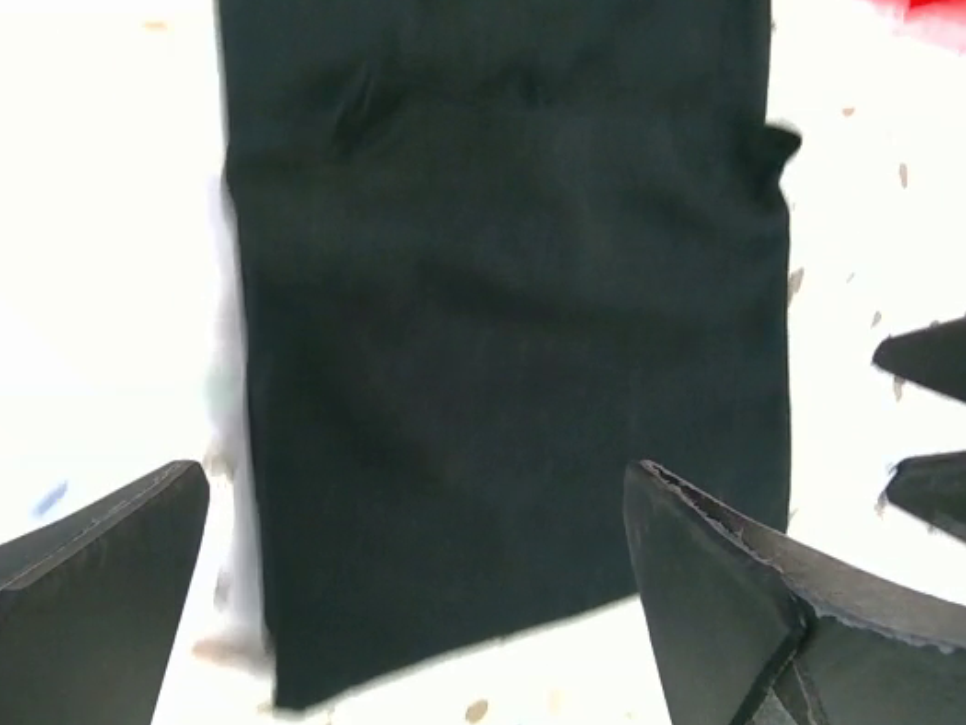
Which direction and how far sideways to align the fingertips with the black t-shirt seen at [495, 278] in cm? Leave out the unit. Positive means left. -> -2.5
In gripper-forward terms, how far away is the black t-shirt from the tips in cm? Leave out the unit. -> 11.3
